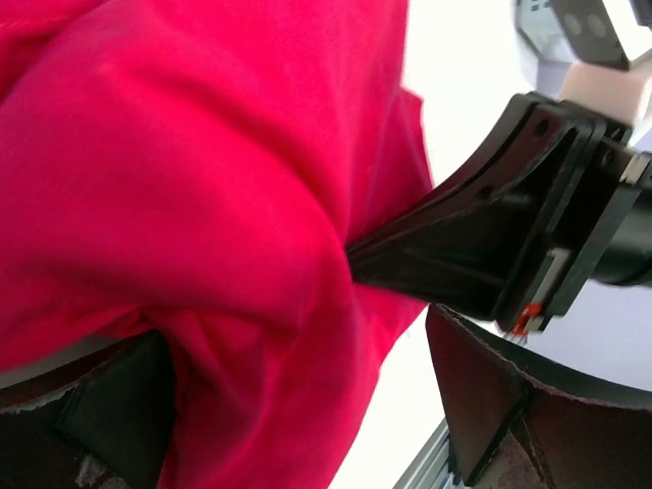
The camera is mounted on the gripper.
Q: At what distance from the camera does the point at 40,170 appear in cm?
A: 9.3 centimetres.
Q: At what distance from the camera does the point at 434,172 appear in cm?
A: 31.2 centimetres.
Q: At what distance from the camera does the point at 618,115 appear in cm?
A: 16.0 centimetres.
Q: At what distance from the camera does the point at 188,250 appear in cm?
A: 11.1 centimetres.
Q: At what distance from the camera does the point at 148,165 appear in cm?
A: 10.3 centimetres.
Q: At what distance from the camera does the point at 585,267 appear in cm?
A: 16.4 centimetres.
